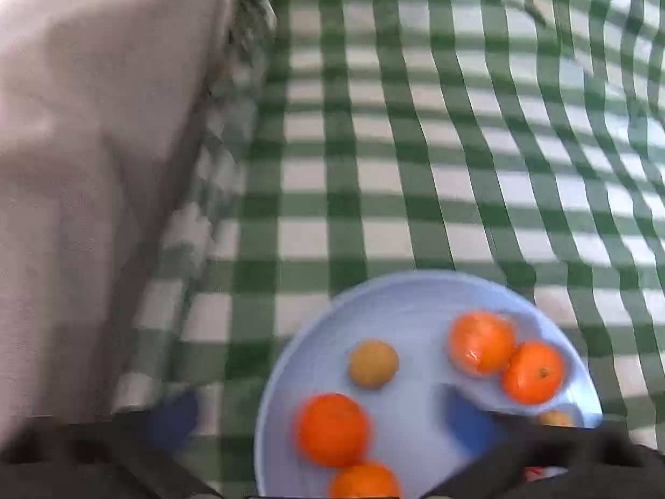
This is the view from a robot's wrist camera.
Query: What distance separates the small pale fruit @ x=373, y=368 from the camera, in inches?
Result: 7.9 in
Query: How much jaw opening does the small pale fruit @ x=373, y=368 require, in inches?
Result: 1.0 in
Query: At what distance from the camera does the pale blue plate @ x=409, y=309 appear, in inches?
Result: 8.8 in
